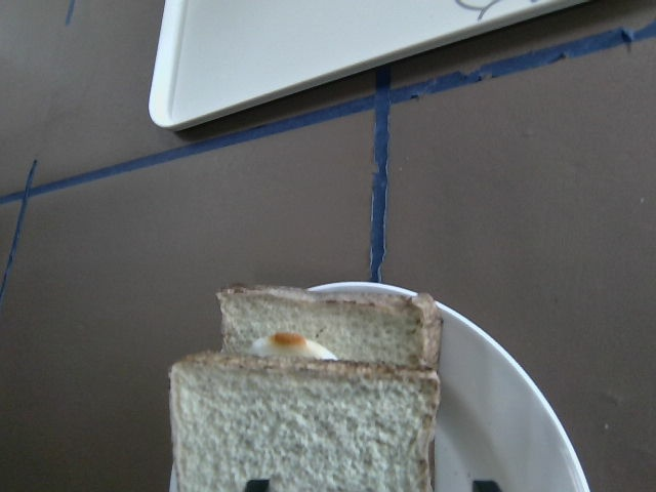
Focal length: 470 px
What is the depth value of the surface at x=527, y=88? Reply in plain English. From the lens, the surface at x=527, y=88 is about 242 mm away.
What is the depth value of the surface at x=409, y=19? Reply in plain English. From the lens, the surface at x=409, y=19 is about 291 mm away.
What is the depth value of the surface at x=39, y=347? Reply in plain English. From the lens, the surface at x=39, y=347 is about 398 mm away.
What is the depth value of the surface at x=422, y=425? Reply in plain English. From the lens, the surface at x=422, y=425 is about 174 mm away.
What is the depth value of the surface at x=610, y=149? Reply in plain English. From the lens, the surface at x=610, y=149 is about 215 mm away.
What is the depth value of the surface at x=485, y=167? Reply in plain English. From the lens, the surface at x=485, y=167 is about 242 mm away.
